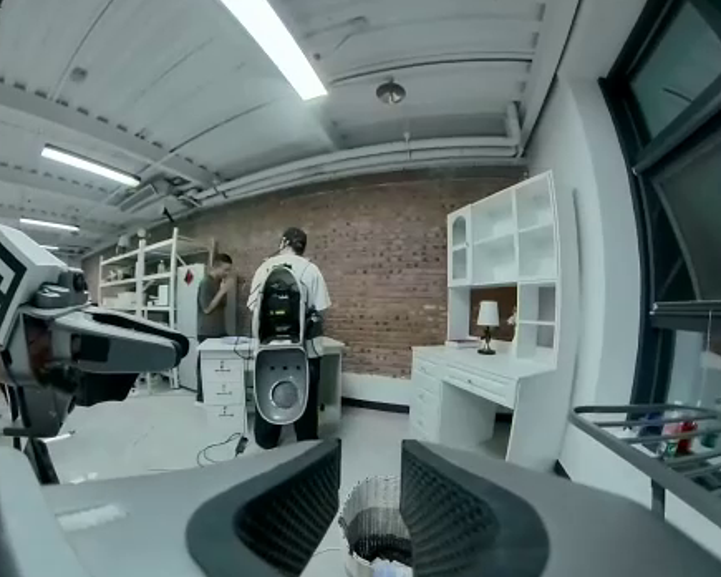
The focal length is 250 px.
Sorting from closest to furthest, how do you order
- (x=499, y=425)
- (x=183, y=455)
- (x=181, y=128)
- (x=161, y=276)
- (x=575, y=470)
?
(x=575, y=470)
(x=183, y=455)
(x=499, y=425)
(x=181, y=128)
(x=161, y=276)

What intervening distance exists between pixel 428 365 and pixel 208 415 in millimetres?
1736

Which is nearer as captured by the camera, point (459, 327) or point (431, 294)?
point (459, 327)

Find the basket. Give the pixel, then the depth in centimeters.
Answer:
(378,541), 72.6 centimeters

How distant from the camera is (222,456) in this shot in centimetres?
138.6

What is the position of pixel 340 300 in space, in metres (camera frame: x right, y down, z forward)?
(-0.208, 0.127, 2.600)

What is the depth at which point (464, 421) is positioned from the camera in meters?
1.567

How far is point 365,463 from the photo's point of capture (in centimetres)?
141.8

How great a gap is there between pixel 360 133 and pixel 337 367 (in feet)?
7.602

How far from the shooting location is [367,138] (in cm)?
250.1

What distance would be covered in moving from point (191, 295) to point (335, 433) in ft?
7.137

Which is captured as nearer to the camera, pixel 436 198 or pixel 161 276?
pixel 436 198

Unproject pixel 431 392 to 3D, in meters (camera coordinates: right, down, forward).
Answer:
(0.497, 0.717, 1.613)

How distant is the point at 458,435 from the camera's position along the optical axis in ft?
5.067

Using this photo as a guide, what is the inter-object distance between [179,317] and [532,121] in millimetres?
4066

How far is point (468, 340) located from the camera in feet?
6.469

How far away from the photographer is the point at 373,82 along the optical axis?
166.6cm

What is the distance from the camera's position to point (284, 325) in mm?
1501
